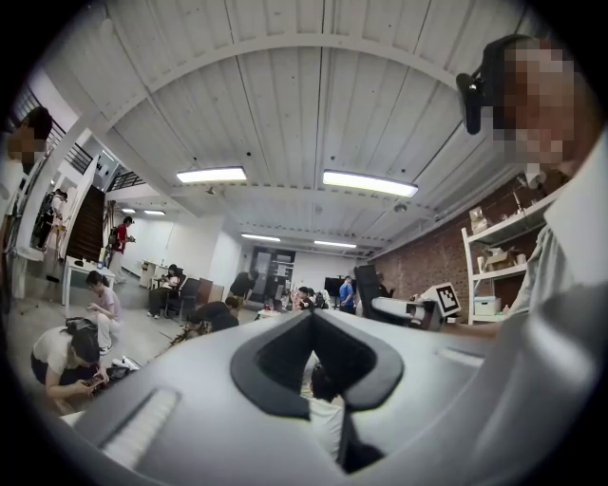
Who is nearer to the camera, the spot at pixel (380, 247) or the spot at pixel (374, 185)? the spot at pixel (374, 185)
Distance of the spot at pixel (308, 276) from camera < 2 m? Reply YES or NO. NO
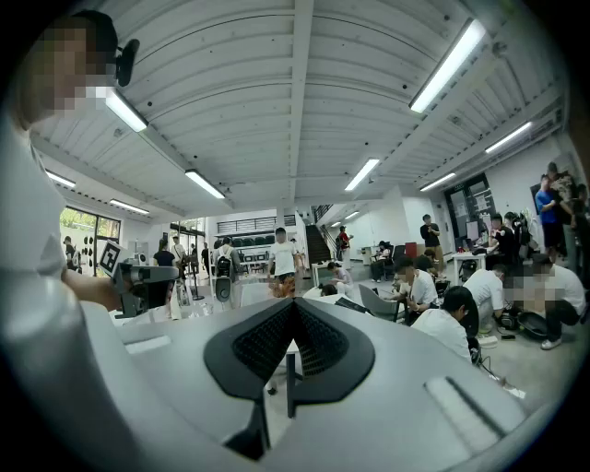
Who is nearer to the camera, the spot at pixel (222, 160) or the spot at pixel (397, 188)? the spot at pixel (222, 160)
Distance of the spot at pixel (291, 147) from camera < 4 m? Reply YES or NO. YES
